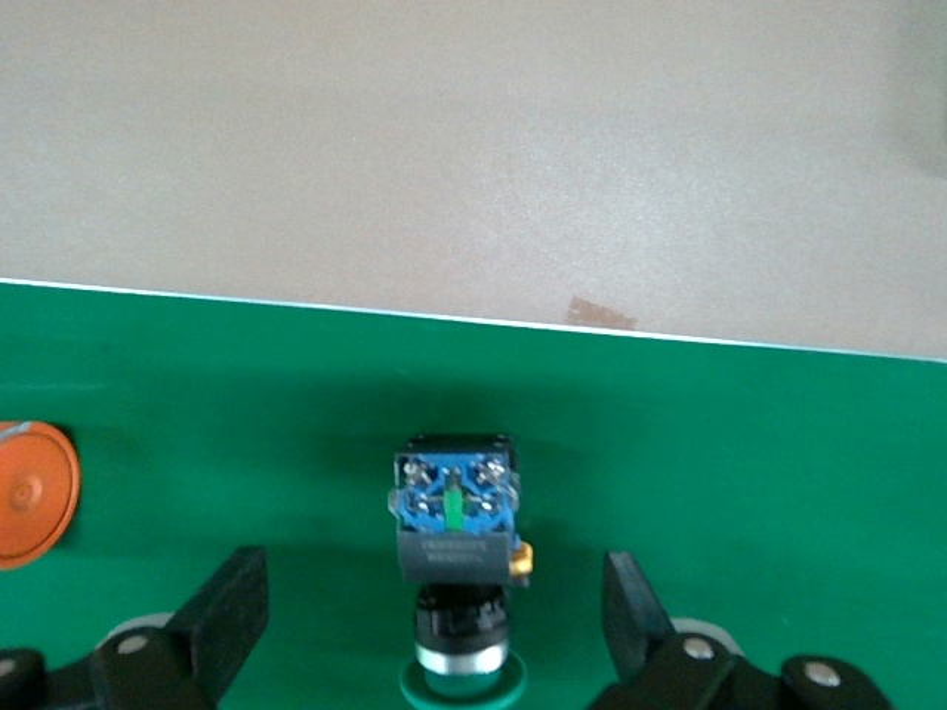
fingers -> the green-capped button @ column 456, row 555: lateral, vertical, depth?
right by 0.5cm, up by 0.7cm, back by 0.7cm
